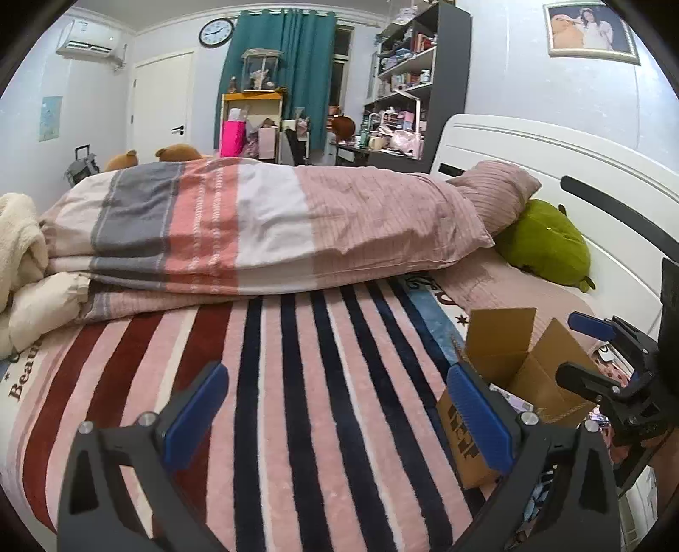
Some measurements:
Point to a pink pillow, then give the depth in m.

(497, 191), 0.55 metres

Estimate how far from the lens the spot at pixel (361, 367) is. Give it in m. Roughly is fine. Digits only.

0.42

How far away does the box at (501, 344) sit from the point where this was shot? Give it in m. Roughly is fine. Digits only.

0.31

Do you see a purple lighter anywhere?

no

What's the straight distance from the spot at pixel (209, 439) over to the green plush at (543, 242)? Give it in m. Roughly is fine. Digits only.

0.84

